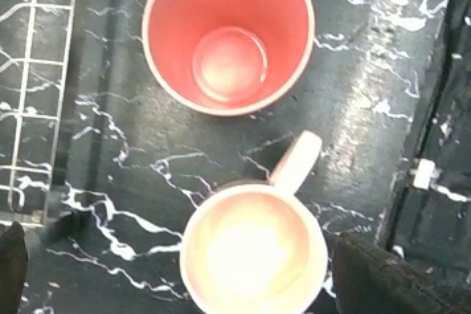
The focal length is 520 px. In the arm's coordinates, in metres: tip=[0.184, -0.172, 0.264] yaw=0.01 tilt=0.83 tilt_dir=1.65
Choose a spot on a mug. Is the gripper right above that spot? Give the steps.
Mug: pixel (254, 247)
Where the gripper would land: (205, 188)
Offset right in the image ≈ 0.038 m
Offset up in the image ≈ -0.042 m
Image right, in the arm's axes = (cos(yaw), sin(yaw)) = (cos(0.01), sin(0.01)) = (1.000, 0.010)
Image up, in the arm's axes = (-sin(yaw), cos(yaw)) = (-0.010, 1.000)
Move = offset right × image right + offset up × image up = 0.038 × (1.000, 0.010) + (-0.042) × (-0.010, 1.000) = (0.038, -0.042) m
New position = tip + move = (0.184, -0.172) + (0.038, -0.042) = (0.222, -0.214) m
Distance to move = √(0.038² + (-0.042)²) = 0.057 m
Lined up (within 0.02 m)? 0.057 ≥ 0.02, so no
